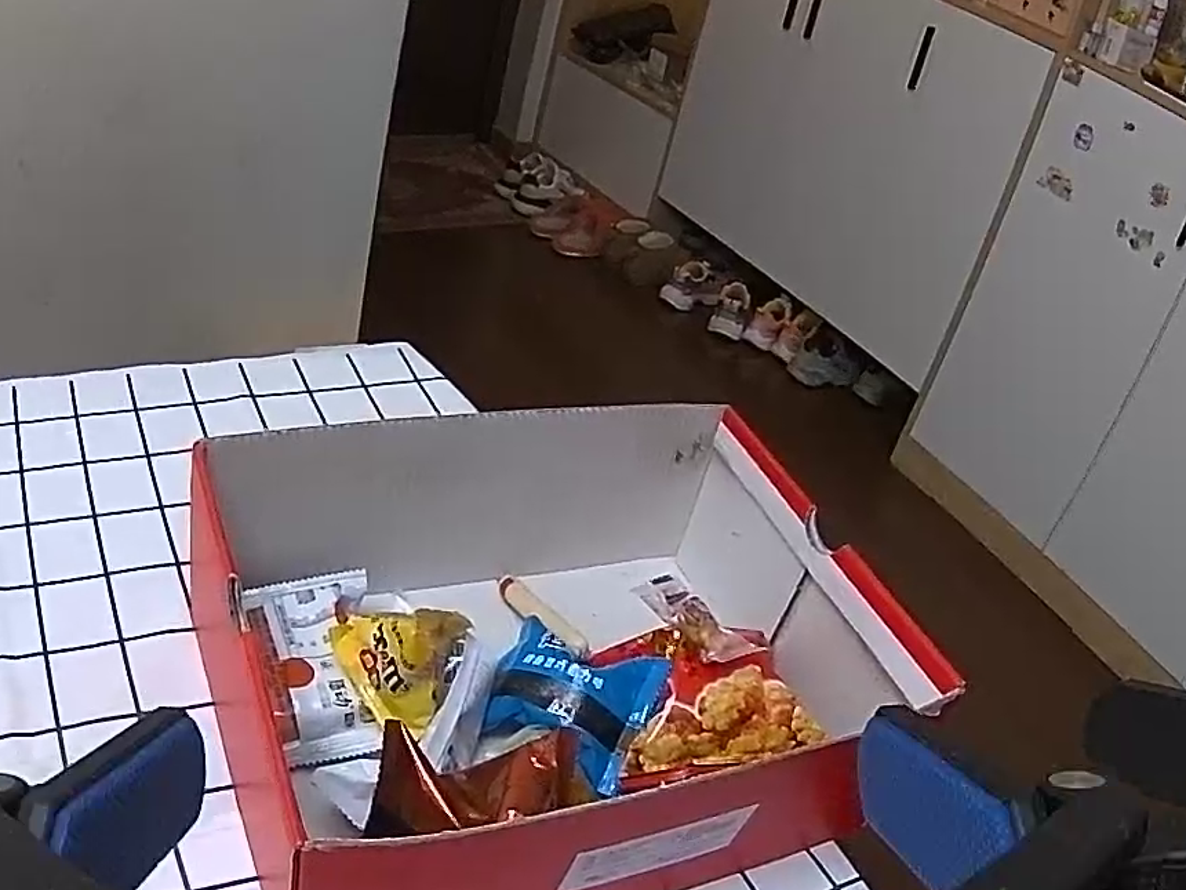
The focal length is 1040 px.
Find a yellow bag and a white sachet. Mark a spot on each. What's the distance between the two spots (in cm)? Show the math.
Yellow bag: at (408, 663), depth ≈ 40.1 cm
White sachet: at (305, 642), depth ≈ 43.4 cm
Difference across the image ≈ 4.9 cm
Depth difference = 43.4 - 40.1 = 3.3 cm
Distance = √(difference across the image² + depth difference²) = √(4.9² + 3.3²) = 5.9 cm
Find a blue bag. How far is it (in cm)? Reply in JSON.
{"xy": [567, 697], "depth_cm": 42.8}
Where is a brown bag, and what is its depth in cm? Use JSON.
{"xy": [470, 780], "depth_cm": 37.6}
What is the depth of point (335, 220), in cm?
136.9
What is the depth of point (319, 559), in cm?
47.8
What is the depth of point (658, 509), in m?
0.55
